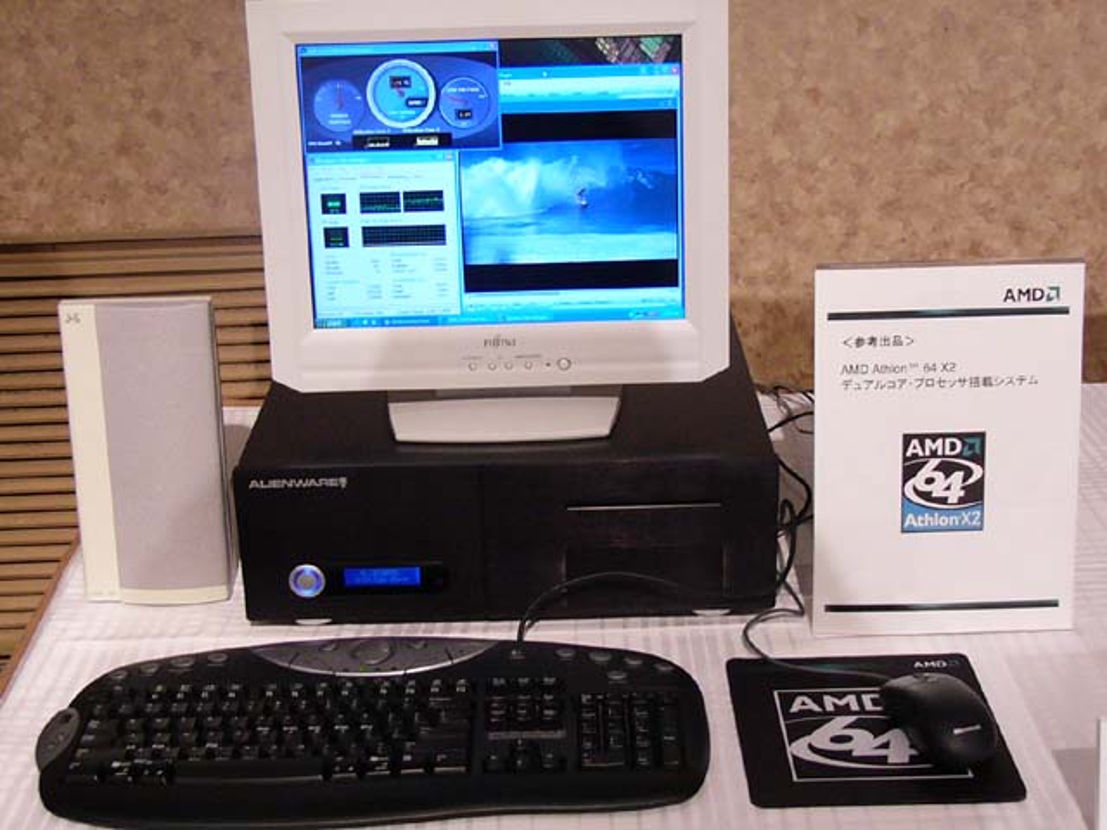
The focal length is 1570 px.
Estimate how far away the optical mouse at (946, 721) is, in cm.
113.3
